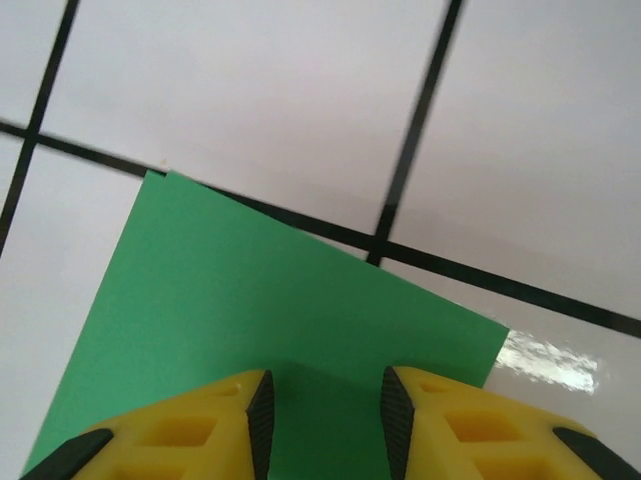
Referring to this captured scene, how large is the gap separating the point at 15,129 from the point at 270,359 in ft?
0.314

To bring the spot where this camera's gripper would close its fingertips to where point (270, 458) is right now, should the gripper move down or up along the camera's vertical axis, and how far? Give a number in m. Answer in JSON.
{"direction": "down", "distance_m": 0.019}

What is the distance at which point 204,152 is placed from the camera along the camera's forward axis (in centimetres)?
10.1

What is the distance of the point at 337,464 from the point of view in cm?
9.6

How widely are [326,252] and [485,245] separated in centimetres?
3.7

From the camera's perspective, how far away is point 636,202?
0.286ft

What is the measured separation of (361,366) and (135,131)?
0.084 m

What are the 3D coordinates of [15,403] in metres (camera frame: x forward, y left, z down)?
(0.107, 0.083, 0.044)

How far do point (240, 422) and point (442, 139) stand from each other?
0.075 m

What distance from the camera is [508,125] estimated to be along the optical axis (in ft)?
0.300

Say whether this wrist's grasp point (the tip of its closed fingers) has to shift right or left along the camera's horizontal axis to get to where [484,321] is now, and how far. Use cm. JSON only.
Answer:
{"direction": "right", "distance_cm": 3.5}

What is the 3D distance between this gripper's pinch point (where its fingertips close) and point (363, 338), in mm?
15

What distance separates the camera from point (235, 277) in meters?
0.099

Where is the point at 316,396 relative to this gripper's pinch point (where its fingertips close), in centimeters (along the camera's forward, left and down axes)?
(0.3, 0.3, 0.3)

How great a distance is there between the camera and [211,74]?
0.334 ft

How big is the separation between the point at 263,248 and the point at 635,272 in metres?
0.085

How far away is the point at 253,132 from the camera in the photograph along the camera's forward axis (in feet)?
0.328

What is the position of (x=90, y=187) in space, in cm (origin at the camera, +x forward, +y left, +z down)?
(10.6, 6.2, -1.5)

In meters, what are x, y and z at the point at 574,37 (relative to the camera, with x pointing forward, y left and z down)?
(0.090, -0.058, -0.048)

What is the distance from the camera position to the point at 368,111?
0.315ft

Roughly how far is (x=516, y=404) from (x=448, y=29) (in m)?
0.084

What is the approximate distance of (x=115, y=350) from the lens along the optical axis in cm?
10.3
